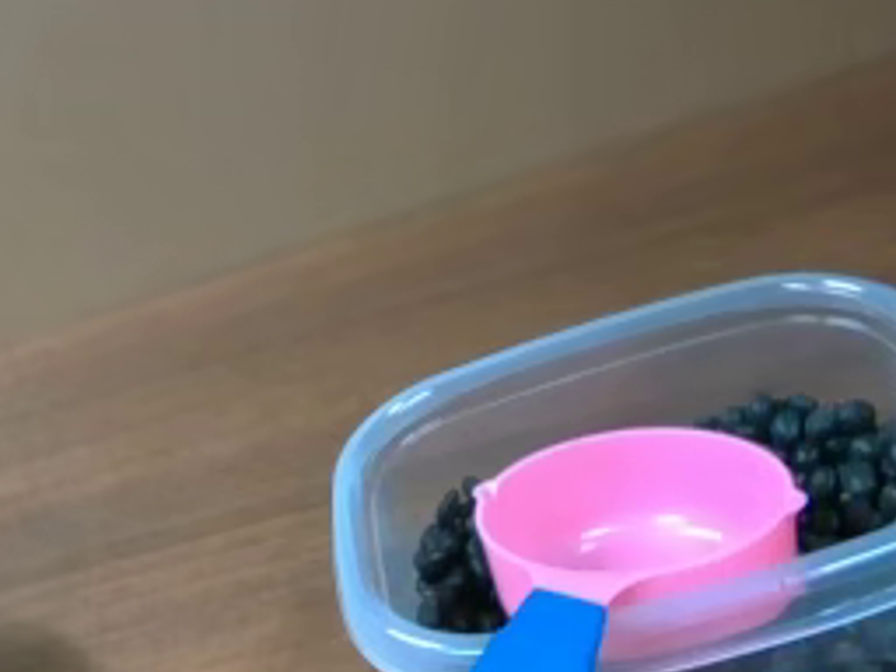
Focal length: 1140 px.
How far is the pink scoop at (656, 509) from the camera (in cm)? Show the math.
Physical span: about 7.3 cm
Edge pixels: (484, 544), (790, 483)
Apparent span = sqrt((790 - 484)^2 + (544 - 483)^2) = 312 px
Depth = focal length * physical span / apparent span = 1140 * 7.3 / 312 = 26.7 cm
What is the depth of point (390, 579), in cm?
29.1
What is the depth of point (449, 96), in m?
0.60
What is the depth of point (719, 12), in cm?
58.2
